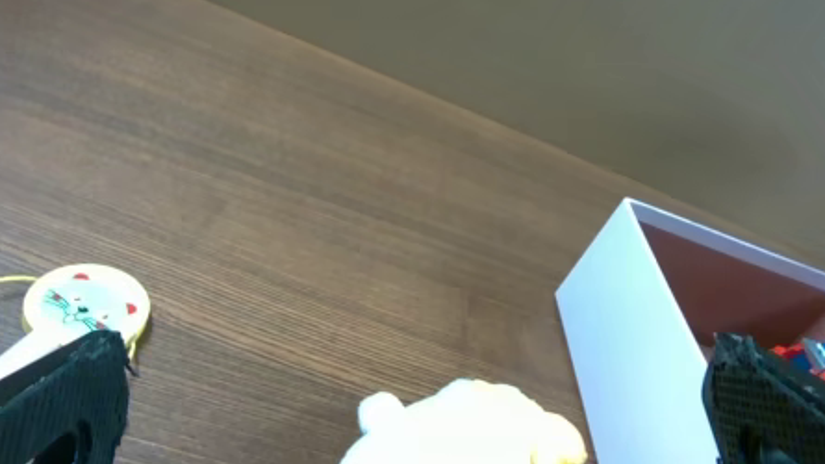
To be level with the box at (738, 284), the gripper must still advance 26.0 centimeters.
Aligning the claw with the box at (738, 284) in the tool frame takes 21.9 centimeters right and 19.5 centimeters down.
